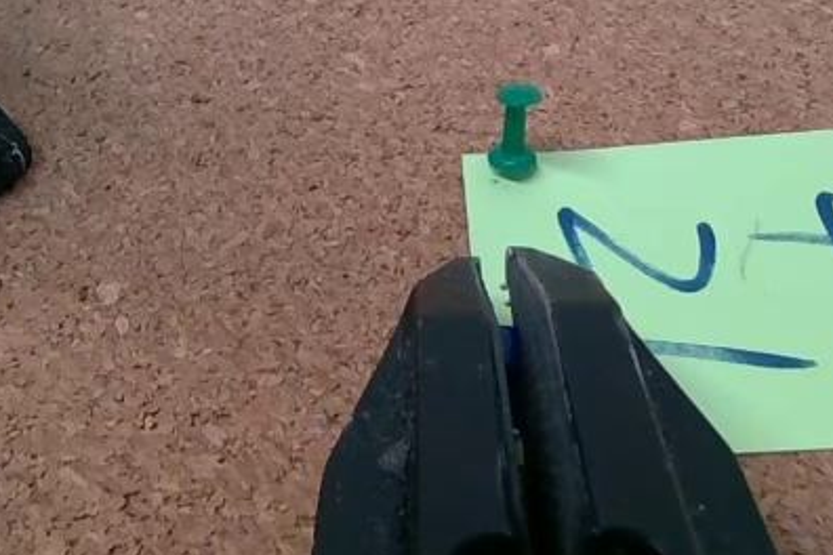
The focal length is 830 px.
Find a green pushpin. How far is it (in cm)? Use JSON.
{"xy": [512, 135], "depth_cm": 12.6}
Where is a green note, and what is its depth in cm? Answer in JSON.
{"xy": [787, 278], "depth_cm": 11.1}
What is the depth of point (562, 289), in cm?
8.8
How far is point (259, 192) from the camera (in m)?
0.133
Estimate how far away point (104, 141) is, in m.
0.147
